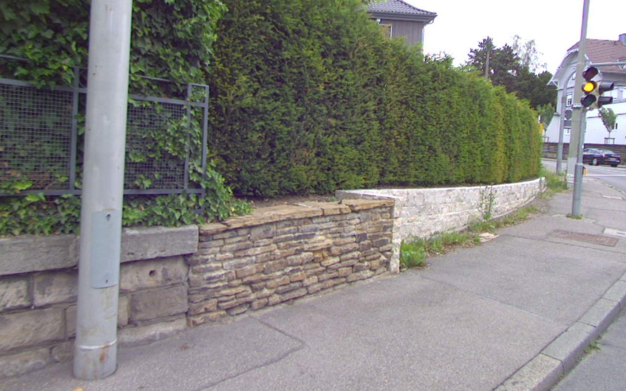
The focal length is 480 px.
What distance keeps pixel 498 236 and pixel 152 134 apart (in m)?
6.36

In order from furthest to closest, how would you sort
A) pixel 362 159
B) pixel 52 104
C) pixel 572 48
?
pixel 572 48
pixel 362 159
pixel 52 104

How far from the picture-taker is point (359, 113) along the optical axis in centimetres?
628

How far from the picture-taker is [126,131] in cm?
277

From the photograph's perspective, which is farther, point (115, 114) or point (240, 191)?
point (240, 191)

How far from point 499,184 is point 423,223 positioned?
3809 mm

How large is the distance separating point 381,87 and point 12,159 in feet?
16.9

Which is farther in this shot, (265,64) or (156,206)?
(265,64)

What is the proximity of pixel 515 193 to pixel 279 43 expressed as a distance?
27.9ft

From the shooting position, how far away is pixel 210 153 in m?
4.39

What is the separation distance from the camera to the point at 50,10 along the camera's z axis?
2.85 metres

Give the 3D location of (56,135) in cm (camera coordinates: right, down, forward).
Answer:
(-166, -37, 299)

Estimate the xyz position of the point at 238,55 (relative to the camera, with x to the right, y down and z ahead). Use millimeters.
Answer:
(-715, -1293, 4510)

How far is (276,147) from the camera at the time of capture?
5.04m

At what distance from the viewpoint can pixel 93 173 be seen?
8.81 feet

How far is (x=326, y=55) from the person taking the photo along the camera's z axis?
5.81 meters

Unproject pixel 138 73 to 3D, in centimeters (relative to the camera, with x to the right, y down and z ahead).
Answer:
(-126, -85, 333)

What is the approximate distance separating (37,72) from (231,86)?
193 centimetres

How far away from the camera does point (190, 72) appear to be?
3600mm

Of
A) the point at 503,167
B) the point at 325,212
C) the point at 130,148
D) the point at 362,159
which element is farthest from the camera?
the point at 503,167

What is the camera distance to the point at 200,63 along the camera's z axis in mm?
4344

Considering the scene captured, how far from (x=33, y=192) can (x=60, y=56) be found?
0.84 metres

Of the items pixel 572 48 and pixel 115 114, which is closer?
pixel 115 114
